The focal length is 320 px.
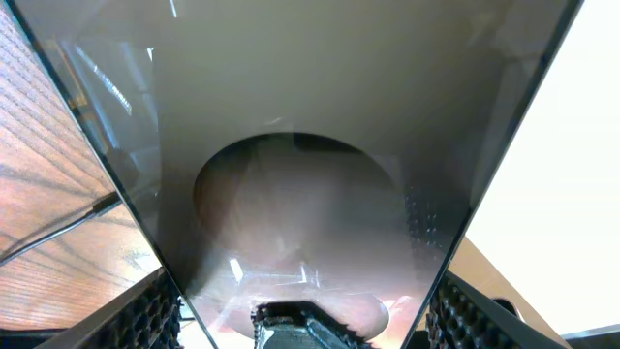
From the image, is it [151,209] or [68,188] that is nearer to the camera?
[151,209]

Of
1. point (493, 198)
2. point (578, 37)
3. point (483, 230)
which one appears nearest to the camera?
point (578, 37)

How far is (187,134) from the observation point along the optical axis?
0.068 m

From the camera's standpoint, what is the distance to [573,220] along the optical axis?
0.558 m

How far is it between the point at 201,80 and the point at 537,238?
81.8 cm

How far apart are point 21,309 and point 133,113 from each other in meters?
0.411

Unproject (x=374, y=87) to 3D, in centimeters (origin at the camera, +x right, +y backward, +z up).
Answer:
(1.2, -6.3, 1.7)

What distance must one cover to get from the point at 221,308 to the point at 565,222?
69.3cm

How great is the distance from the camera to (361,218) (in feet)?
0.261

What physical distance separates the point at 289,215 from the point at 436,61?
0.048 metres

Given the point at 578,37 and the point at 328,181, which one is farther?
the point at 578,37

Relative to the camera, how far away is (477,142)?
7.0 cm

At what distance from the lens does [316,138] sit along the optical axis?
0.225 feet

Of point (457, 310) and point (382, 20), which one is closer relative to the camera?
point (382, 20)

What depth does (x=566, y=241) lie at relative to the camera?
0.605 m

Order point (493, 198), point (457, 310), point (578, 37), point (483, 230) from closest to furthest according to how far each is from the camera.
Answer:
1. point (457, 310)
2. point (578, 37)
3. point (493, 198)
4. point (483, 230)

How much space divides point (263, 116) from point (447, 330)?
0.241 feet

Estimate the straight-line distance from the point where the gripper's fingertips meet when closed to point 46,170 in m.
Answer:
0.247

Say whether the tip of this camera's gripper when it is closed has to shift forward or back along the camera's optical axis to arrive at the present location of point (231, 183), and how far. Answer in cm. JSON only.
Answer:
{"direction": "back", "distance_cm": 2.0}

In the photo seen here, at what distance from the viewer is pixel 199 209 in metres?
0.078

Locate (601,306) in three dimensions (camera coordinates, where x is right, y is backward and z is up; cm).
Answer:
(57.0, -61.6, -26.0)

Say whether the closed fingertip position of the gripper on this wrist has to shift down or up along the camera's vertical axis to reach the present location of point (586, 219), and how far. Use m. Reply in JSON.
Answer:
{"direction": "down", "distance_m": 0.042}

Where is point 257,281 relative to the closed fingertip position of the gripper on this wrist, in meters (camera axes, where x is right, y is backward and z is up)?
(-0.015, 0.004, 0.003)

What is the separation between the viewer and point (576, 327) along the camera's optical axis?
0.730 meters

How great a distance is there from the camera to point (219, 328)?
0.344 feet

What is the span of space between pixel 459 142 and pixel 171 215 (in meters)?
0.071

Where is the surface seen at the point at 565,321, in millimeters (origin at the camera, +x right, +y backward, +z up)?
(616, -759, -356)
